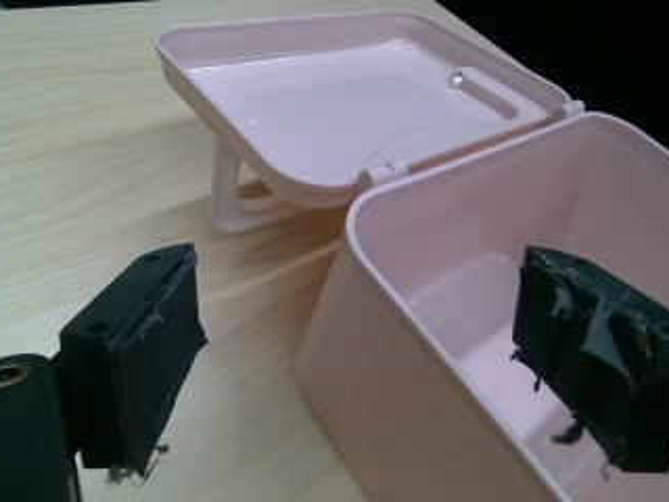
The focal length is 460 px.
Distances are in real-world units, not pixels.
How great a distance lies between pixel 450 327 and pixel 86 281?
0.229 m

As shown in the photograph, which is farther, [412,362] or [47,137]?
[47,137]

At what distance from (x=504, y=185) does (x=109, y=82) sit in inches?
12.59

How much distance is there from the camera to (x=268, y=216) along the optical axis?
0.289 metres

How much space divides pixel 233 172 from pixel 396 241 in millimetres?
93

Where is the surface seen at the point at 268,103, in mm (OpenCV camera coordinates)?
(-39, -87, 266)

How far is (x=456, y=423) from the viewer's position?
0.473ft

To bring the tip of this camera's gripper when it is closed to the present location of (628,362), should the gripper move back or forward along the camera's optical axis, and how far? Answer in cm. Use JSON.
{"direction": "back", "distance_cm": 4.1}

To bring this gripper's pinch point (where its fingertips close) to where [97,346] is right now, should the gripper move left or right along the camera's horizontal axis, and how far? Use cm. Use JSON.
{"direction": "left", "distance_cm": 4.0}

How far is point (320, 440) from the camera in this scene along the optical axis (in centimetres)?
23.6

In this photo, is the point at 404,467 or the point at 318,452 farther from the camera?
the point at 318,452

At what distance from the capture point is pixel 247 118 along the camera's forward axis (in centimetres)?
25.1

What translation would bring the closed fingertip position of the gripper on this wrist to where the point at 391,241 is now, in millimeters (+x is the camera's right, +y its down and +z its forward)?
(22, -12, 110)

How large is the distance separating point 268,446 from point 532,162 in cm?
21.0

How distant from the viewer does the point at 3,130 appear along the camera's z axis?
308mm

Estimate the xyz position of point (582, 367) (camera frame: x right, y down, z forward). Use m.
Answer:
(0.044, 0.021, 0.082)

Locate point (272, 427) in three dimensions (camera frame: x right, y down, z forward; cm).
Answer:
(-3.2, 9.2, 23.4)

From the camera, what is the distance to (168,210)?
0.992 feet

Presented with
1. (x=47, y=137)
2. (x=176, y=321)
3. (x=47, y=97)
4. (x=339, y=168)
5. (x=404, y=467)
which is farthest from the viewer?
(x=47, y=97)

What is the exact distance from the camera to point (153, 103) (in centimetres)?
36.7

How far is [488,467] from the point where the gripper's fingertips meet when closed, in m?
0.075

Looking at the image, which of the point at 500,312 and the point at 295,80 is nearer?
the point at 295,80

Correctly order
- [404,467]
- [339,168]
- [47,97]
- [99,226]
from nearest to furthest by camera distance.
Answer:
[404,467]
[339,168]
[99,226]
[47,97]

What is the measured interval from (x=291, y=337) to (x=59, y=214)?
6.52 inches

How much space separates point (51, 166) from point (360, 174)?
0.237 metres

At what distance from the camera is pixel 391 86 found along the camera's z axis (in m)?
0.314

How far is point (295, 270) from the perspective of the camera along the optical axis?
300 mm
